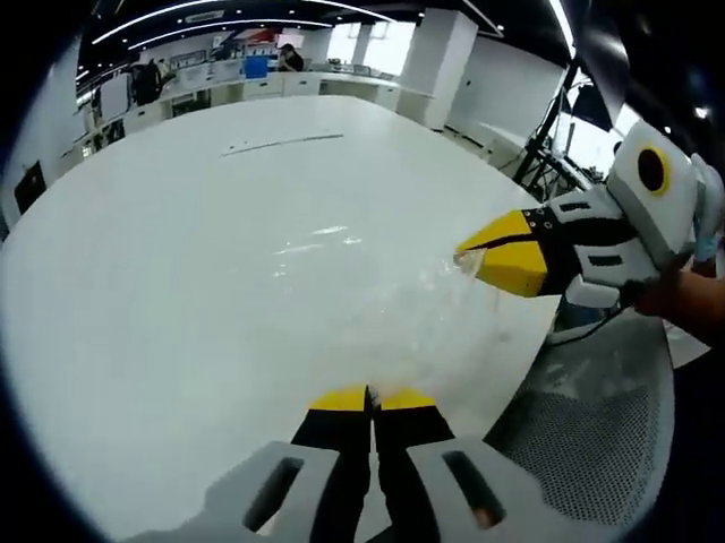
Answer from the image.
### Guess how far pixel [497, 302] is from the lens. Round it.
Seen from the camera, pixel [497, 302] lies at a depth of 11 inches.

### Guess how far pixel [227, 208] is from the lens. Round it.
Seen from the camera, pixel [227, 208] lies at a depth of 11 inches.

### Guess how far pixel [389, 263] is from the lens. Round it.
Seen from the camera, pixel [389, 263] lies at a depth of 11 inches.

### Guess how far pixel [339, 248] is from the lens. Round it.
Seen from the camera, pixel [339, 248] lies at a depth of 11 inches.

